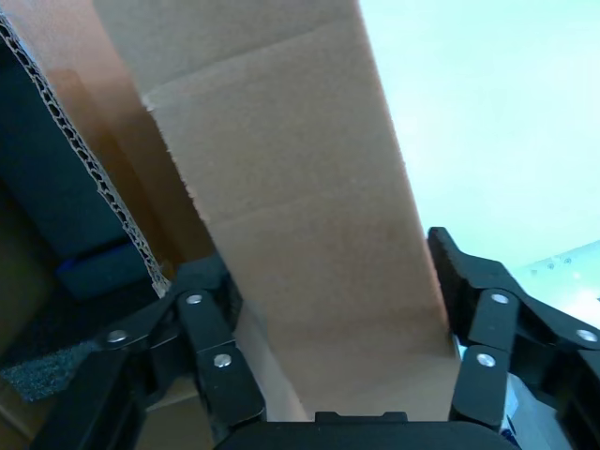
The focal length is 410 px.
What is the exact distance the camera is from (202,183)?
104 mm

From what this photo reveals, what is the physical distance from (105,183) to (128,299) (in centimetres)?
26.5

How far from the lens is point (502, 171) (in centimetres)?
35.1

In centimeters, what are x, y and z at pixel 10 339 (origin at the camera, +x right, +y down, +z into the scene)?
(-26.4, 10.5, 37.1)

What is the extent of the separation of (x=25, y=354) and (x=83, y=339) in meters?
0.057

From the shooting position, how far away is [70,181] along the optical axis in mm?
372

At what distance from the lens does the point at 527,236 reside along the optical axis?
382 millimetres

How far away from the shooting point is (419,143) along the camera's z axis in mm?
338

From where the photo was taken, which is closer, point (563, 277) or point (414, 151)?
point (414, 151)

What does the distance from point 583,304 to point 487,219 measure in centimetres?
63.7

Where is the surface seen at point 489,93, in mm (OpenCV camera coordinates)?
(151, -105, 322)

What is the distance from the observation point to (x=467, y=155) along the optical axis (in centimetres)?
34.4

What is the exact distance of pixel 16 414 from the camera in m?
0.355

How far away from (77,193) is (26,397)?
185 millimetres

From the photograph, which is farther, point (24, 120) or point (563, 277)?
point (563, 277)

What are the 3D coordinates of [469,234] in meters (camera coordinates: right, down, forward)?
(0.159, 0.009, 0.380)

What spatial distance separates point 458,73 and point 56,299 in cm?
42.6

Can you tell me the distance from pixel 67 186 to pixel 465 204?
14.22 inches

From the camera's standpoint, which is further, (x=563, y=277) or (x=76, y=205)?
(x=563, y=277)

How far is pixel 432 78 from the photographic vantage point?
0.316 m

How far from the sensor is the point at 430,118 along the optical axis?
330 mm
